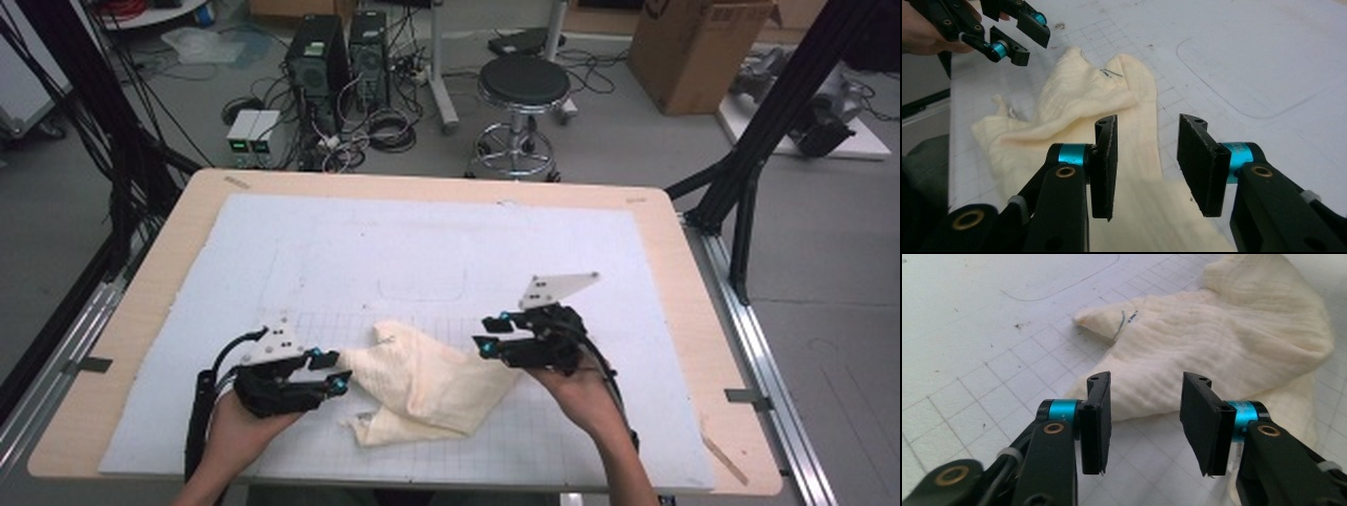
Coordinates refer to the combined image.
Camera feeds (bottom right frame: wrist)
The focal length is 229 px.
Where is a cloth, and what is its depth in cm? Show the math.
Location: (1217, 337)
Opposite edges: (1073, 320), (1328, 355)
Size in the image = √((1328 − 1073)² + (355 − 320)²) = 257 px
Actual size ≈ 20.3 cm
Depth = focal length × actual size / size in the image = 229 × 20.3 / 257 = 18.1 cm
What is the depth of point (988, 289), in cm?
21.5
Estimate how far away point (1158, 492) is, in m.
0.128
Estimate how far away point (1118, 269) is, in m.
0.256
